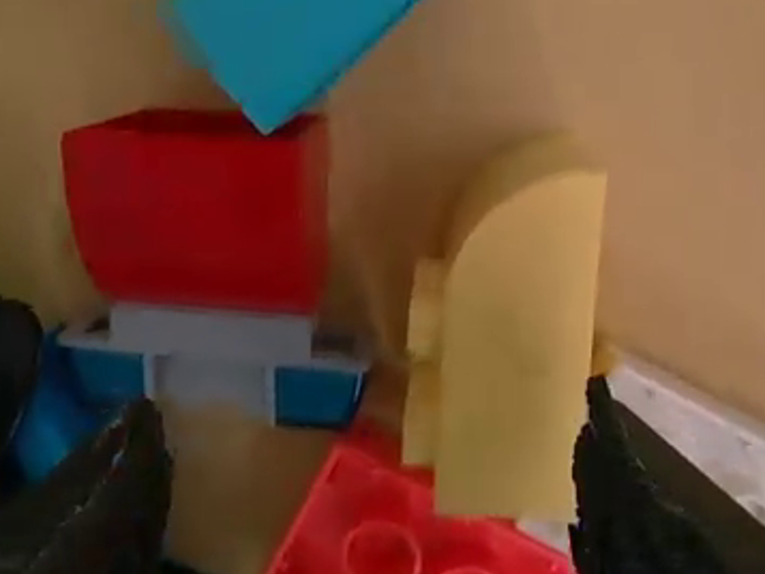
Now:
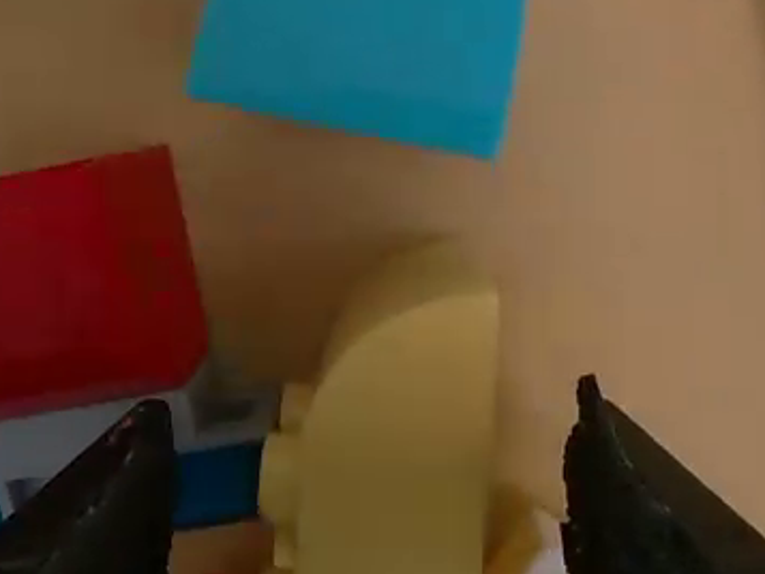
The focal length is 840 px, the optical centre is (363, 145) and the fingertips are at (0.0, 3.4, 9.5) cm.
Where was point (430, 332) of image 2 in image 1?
[540, 208]
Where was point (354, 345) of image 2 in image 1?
[478, 226]
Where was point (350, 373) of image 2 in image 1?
[476, 247]
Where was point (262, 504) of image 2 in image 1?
[412, 347]
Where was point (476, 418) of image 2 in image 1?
[584, 281]
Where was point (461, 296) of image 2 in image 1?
[568, 174]
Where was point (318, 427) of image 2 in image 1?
[453, 291]
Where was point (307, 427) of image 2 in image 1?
[446, 290]
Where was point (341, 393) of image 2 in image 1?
[470, 263]
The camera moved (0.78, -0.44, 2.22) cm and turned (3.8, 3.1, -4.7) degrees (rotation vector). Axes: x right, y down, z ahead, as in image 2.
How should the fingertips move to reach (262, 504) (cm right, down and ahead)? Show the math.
In image 1: (412, 347)
Lens distortion: small
Without the rotation = (412, 347) rotated by (-3.8, -3.1, 4.7) degrees = (348, 408)
Parallax in y = 408 - 504 = -96 px
Pixels from centre = 408 - 145 = 263 px
Depth = (focal length * move down - pixels from centre * move ahead) / parallax = (840 * (-0.44) - 263 * 2.22) / (-96) = (-369.6 - 583.86) / (-96) = -953.46 / (-96) = 9.9 cm
Right of the camera = (x - centre x) * depth / focal length = (262 - 363) * 9.9 / 840 = -1.2 cm
Down from the camera = (y - centre y) * depth / focal length = (504 - 145) * 9.9 / 840 = 4.2 cm
From the fingertips = (right, down, depth) - fingertips = (-1.2, 4.2, 9.9) - (0.0, 3.4, 9.5) = (-1.2, 0.8, 0.4) cm
Between the fingers? yes
